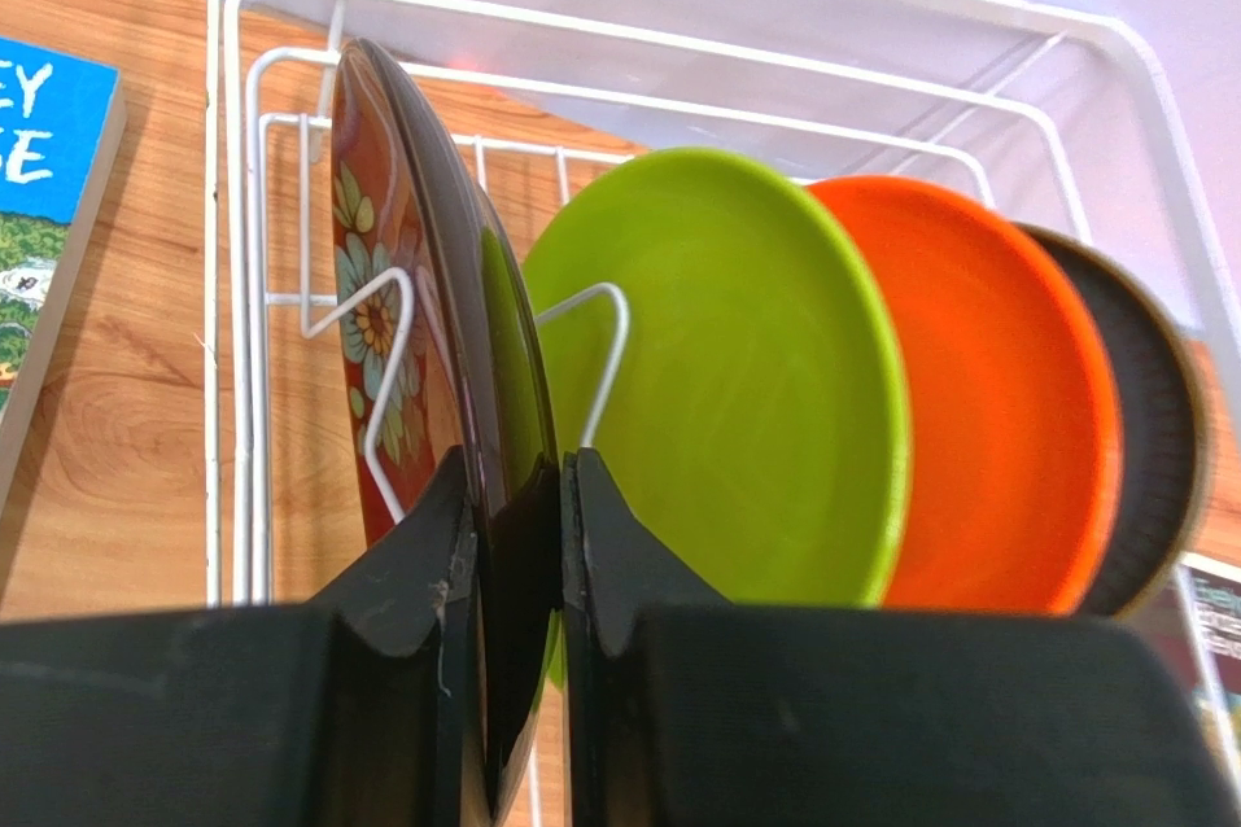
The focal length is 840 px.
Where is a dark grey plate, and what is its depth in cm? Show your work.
Pixel: (1150, 411)
Edges: (1103, 256), (1153, 584)
Apparent size = sqrt((1153 - 1103)^2 + (584 - 256)^2) = 332 px
Actual size: about 9.3 cm
Distance from the camera = focal length * actual size / apparent size = 840 * 9.3 / 332 = 23.5 cm
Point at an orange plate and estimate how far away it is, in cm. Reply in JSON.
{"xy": [995, 411], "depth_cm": 20.7}
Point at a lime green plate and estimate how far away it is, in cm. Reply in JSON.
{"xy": [722, 392], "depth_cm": 18.8}
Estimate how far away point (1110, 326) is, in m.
0.239
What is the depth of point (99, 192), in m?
0.253
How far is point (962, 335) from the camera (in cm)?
21.4
